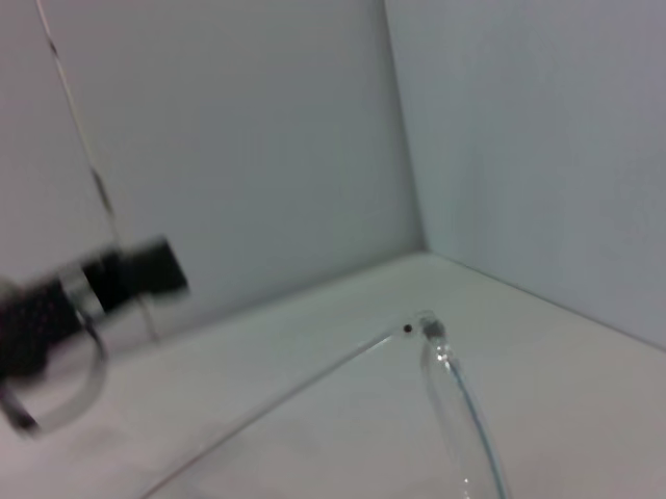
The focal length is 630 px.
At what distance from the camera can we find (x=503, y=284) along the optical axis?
716 millimetres

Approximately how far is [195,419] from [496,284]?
1.187 ft

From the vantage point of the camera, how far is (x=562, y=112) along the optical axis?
531 mm

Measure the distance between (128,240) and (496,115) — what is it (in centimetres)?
41.2

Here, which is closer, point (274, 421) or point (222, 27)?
point (274, 421)

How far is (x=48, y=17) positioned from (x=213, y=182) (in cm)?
22.6

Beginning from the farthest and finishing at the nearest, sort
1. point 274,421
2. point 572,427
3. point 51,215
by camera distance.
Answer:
point 51,215, point 274,421, point 572,427

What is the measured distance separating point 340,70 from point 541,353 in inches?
15.36

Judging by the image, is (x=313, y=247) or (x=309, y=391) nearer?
(x=309, y=391)

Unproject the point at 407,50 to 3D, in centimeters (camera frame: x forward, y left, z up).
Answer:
(71.7, -7.6, 22.8)

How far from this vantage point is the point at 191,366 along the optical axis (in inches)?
26.95

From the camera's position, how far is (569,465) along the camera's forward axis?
1.381 ft

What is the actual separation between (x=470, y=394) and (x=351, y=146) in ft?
1.18

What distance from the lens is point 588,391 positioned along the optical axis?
1.618ft

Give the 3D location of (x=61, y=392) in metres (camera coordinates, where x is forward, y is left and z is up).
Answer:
(0.692, 0.302, -0.154)

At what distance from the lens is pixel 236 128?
708mm

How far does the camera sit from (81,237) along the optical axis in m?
0.68

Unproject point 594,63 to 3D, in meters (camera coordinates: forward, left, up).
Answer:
(0.484, -0.194, 0.142)

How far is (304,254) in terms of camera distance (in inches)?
30.82

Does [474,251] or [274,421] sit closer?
[274,421]

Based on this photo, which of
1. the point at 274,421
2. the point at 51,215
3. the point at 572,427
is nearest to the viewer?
the point at 572,427

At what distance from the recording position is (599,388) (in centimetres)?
49.4

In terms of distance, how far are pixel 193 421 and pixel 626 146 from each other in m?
0.43
